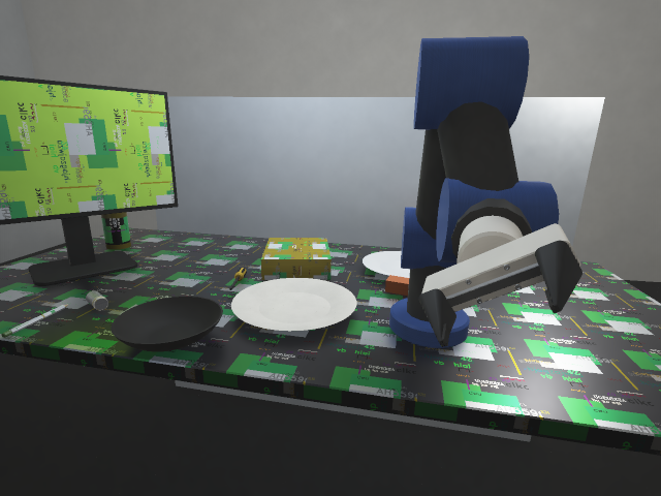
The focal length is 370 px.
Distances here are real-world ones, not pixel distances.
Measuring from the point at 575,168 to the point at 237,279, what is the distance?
1.140m

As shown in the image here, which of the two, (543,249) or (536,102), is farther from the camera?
(536,102)

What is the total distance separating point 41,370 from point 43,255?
1.256m

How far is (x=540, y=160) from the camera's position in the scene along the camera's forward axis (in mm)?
1224

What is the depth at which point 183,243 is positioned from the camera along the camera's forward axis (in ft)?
3.932

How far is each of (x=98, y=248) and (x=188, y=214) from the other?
17.74 inches

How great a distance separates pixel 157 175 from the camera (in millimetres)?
1022

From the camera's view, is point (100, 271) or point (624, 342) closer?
point (624, 342)

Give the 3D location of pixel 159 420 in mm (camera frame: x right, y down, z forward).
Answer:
(-742, 746, 1589)

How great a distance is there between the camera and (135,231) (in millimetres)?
1326

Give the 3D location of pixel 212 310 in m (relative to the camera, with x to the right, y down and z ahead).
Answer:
(-0.219, 0.116, 0.678)

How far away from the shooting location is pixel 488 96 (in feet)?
1.382

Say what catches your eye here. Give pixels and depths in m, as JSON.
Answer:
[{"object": "bottle", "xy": [116, 230], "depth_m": 1.102}, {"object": "plate", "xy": [293, 304], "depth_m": 0.765}, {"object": "monitor", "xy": [82, 163], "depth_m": 0.898}, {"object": "pencil", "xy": [33, 320], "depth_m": 0.668}]

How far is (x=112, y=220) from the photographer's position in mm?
1090

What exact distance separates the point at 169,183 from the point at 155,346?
2.081ft

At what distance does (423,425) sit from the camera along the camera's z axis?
159.4 centimetres

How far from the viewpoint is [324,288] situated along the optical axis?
2.717ft

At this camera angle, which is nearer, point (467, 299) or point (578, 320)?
point (467, 299)
